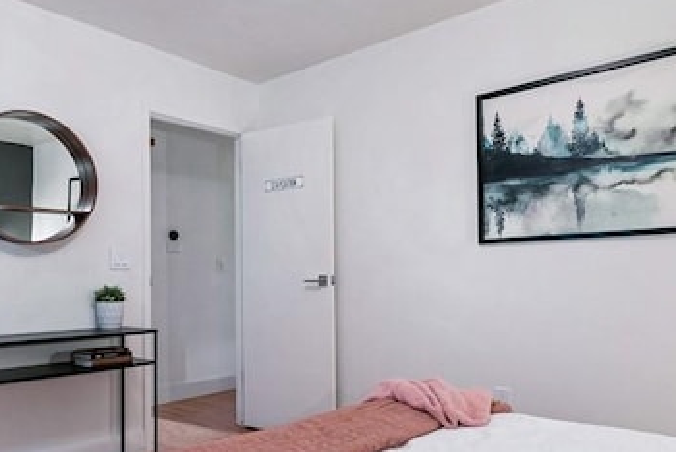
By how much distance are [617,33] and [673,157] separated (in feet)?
2.09

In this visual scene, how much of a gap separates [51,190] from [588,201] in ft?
8.83

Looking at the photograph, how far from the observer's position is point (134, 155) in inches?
135

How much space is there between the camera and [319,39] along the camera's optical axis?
354 cm

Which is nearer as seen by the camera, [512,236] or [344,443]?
[344,443]

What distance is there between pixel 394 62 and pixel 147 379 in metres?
2.44

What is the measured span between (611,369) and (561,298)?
0.40m

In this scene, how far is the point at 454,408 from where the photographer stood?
1770mm

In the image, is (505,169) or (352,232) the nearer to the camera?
(505,169)

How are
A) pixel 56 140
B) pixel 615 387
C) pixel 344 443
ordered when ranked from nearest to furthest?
pixel 344 443 < pixel 615 387 < pixel 56 140

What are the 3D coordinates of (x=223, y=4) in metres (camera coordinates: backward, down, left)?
(-3.08, -1.11, 0.59)

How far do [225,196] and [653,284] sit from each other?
403 centimetres

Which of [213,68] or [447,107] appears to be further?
[213,68]

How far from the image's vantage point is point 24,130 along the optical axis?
2942 mm

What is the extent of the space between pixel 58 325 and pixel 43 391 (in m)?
0.35

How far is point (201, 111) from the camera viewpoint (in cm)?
388

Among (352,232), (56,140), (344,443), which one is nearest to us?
(344,443)

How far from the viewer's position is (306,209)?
376 cm

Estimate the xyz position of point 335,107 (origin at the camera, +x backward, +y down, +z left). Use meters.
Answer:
(-3.80, -0.74, 0.02)

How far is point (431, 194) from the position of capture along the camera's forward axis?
10.8 ft

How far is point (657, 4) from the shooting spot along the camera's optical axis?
2.67 metres

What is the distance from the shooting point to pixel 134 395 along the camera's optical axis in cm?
332

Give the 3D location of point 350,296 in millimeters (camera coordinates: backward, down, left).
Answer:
(-3579, 452, -75)
